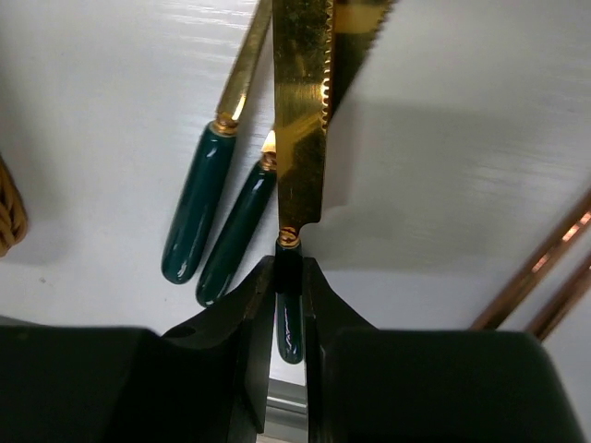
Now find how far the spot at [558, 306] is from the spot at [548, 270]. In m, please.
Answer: I'd say 0.019 metres.
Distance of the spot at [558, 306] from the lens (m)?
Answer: Its depth is about 0.137 metres.
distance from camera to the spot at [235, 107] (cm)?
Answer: It's roughly 11.2 centimetres from the lens.
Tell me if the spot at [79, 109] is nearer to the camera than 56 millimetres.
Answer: nope
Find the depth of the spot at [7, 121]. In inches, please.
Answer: It's roughly 5.5 inches from the lens.
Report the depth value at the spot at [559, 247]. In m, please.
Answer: Approximately 0.123 metres.
